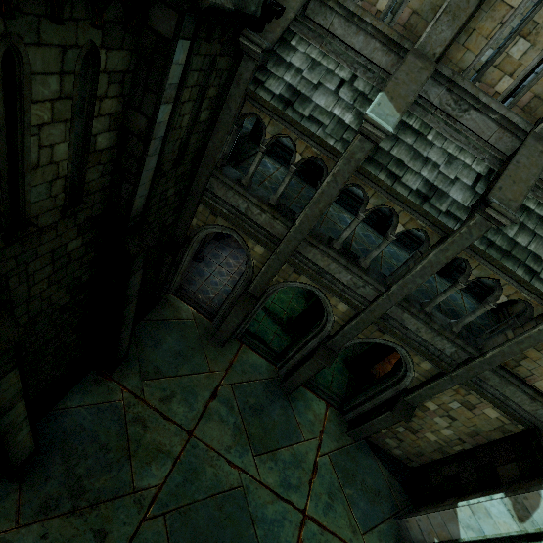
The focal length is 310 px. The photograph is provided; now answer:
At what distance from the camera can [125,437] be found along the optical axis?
8.69 m

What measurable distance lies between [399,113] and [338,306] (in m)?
5.57

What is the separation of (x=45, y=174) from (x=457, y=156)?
8377 millimetres

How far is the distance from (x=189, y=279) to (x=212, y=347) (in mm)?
3498

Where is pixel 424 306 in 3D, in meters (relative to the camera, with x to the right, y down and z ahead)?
(4.37, 1.01, 9.24)

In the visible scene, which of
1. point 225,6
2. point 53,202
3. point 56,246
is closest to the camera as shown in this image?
point 225,6

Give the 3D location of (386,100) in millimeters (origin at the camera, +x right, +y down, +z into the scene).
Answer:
(2493, -3721, 6885)

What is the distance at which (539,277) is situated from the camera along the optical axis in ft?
25.2

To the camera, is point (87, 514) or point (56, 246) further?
point (87, 514)

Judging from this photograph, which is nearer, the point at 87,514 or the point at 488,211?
the point at 488,211

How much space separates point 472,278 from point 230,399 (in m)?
8.34

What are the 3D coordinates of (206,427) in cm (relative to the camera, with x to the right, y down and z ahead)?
(-209, 498, 999)

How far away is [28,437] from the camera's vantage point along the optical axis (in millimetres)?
6668

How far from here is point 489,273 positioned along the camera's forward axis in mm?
8167

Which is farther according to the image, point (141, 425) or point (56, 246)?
point (141, 425)

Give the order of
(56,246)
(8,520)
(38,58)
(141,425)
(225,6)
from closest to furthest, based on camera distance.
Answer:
(38,58) → (225,6) → (56,246) → (8,520) → (141,425)

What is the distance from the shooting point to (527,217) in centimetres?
767

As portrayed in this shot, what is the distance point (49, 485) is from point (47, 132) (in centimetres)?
810

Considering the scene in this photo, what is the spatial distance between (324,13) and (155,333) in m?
10.6

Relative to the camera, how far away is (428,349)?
9632 mm

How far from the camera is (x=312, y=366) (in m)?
11.0

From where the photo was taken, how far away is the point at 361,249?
12111 mm

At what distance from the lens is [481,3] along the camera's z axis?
20.7 feet
